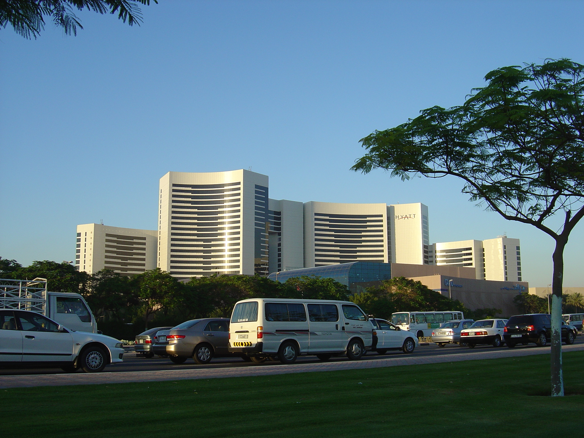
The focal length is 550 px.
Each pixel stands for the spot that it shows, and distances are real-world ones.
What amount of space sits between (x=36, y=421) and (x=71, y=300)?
14061 millimetres

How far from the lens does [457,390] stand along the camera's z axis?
34.5 feet

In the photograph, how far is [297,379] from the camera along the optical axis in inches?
486

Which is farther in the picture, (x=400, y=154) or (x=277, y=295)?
(x=277, y=295)

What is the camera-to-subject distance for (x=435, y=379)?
12.1 meters

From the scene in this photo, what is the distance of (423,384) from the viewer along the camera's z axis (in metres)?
11.3

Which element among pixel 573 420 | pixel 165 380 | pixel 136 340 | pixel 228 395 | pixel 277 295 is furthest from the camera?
pixel 277 295

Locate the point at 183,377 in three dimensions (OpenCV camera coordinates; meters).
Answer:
(-2.53, 3.70, 12.73)

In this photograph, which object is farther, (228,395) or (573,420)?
(228,395)

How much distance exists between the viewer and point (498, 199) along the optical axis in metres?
12.8

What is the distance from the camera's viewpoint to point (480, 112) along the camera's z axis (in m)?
12.1

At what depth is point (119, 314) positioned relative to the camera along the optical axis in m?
45.0

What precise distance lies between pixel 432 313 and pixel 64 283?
27.0 m

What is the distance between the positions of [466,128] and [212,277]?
4687cm

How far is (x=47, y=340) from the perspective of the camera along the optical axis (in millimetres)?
13789

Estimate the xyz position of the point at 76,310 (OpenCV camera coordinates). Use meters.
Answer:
(-7.94, 3.39, 20.14)

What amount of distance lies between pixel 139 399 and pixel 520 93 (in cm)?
962

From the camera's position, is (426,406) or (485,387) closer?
(426,406)

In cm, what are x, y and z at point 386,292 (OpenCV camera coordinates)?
(1152, 902, 6662)

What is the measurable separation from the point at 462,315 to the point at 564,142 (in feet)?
113

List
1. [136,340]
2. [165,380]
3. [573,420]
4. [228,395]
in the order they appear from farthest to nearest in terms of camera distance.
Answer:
[136,340], [165,380], [228,395], [573,420]

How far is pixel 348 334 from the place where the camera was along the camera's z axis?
65.5 feet

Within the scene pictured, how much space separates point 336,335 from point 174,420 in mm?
12825
